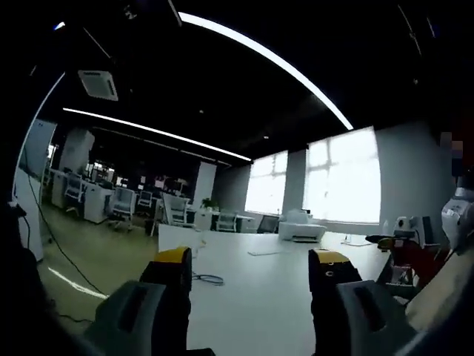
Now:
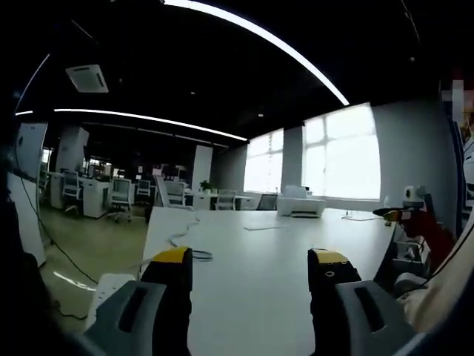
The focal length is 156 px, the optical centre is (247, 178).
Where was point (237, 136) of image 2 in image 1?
[241, 156]
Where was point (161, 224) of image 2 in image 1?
[171, 245]
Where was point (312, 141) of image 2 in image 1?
[316, 164]
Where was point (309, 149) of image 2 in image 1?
[311, 172]
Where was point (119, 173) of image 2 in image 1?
[122, 182]
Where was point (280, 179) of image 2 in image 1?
[282, 201]
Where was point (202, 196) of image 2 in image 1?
[204, 213]
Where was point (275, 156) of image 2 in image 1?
[278, 178]
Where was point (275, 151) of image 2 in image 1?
[278, 173]
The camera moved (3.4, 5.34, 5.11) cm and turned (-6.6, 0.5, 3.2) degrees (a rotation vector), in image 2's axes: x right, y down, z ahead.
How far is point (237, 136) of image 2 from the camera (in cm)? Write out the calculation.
Same point in image 1: (241, 156)
Lens distortion: small
Corrected for the turn = (241, 156) rotated by (6.6, -0.5, -3.2) degrees = (238, 138)
Disparity in y = 138 − 136 = 2 px, too small to triangulate
Depth ≈ 485.0 cm
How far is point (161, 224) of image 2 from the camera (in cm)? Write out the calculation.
Same point in image 1: (171, 245)
Lens distortion: too large to triangulate
Depth ≈ 58.4 cm
